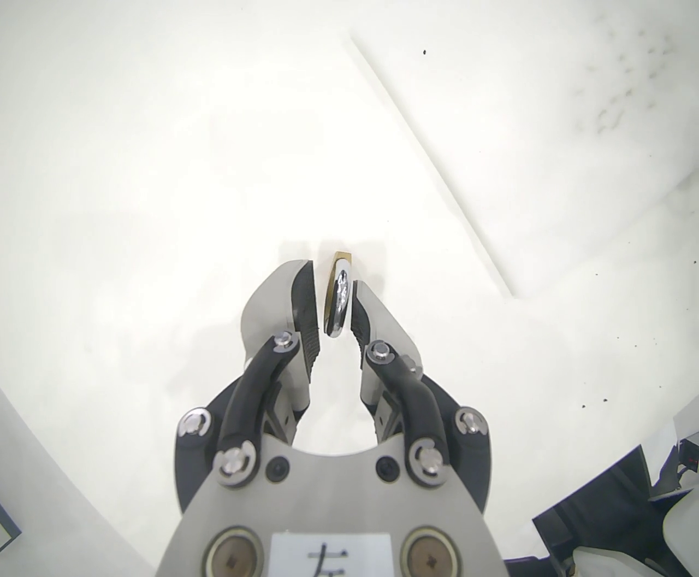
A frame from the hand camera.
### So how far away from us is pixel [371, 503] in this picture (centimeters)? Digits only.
5.3

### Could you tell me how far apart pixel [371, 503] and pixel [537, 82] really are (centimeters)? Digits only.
23.3

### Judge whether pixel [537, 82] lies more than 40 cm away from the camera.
Nope

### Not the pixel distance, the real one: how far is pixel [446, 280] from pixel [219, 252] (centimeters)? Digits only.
14.8

